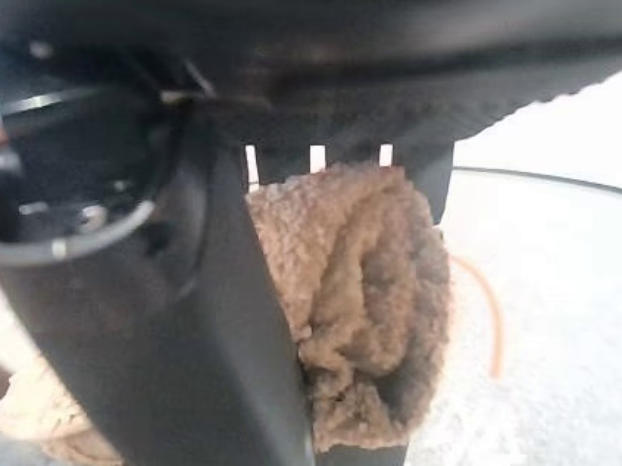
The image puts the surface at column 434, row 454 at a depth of 11.6 cm.
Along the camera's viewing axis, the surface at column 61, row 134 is 5.3 cm out.
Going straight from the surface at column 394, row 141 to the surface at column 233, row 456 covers 5.8 cm.
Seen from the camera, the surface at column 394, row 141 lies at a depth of 7.6 cm.
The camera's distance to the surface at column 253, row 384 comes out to 6.6 cm.
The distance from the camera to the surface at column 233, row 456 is 6.9 cm.
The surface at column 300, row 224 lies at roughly 7.6 cm from the camera.
